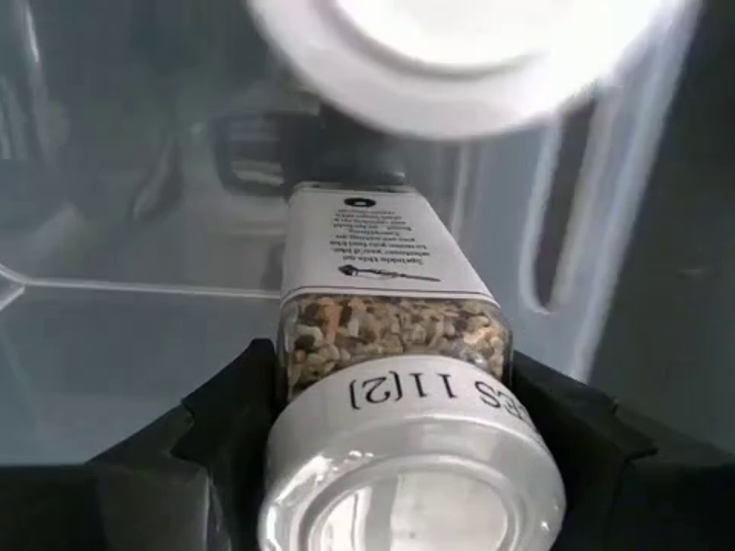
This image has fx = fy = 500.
Looking at this photo, is point (140, 155) or point (590, 374) farther from where the picture was taken?
point (590, 374)
How far does the camera sit from point (65, 222) (cm)?
17 centimeters
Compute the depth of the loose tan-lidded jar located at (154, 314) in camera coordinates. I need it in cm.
not in view
